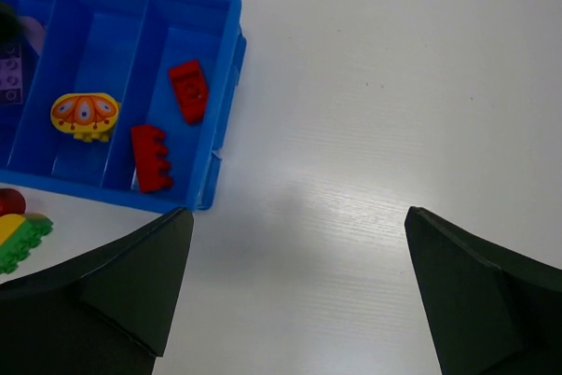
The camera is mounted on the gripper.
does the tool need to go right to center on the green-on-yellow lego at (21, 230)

No

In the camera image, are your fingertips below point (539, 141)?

Yes

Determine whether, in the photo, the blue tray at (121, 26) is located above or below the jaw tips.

Above

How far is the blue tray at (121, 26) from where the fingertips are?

350 mm

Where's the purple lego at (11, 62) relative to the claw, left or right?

Left

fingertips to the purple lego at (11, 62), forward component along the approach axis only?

233 mm

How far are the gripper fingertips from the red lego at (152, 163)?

245 mm

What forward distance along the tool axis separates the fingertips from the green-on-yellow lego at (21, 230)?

94 mm

